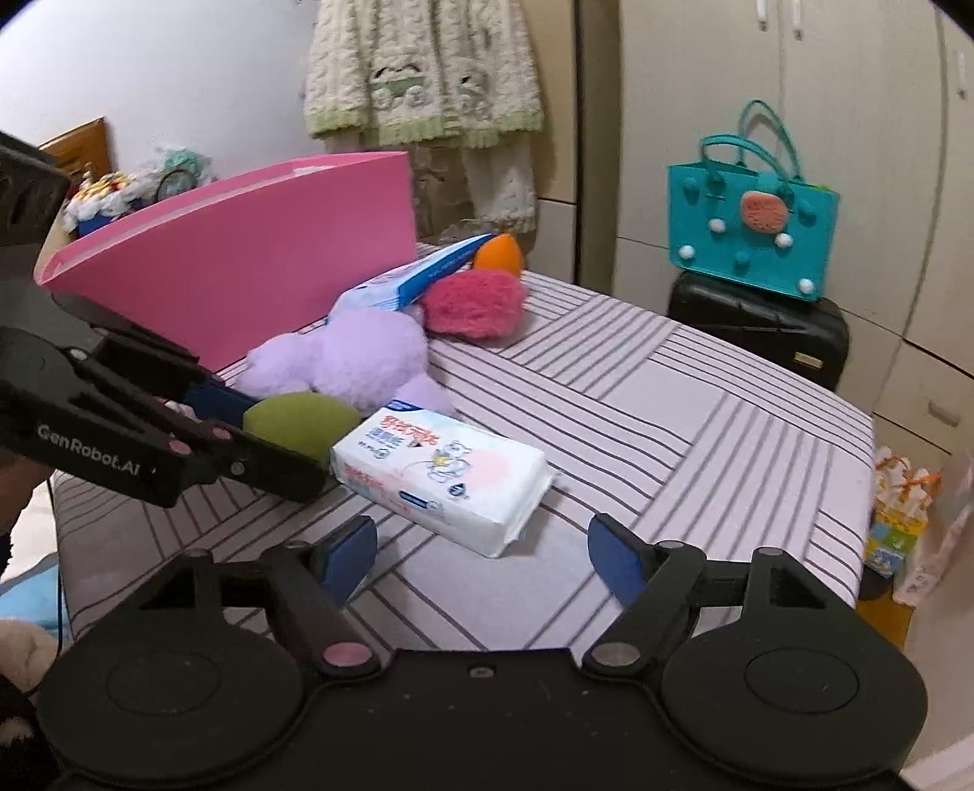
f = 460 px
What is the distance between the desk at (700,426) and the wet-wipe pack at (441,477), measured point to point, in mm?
135 mm
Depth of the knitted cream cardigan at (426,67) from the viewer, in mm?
756 mm
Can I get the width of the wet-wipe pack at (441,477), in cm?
4.4 cm
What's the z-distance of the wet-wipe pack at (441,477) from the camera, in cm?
16.2 cm
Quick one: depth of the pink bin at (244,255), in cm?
24.9 cm
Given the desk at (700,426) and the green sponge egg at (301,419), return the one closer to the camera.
the green sponge egg
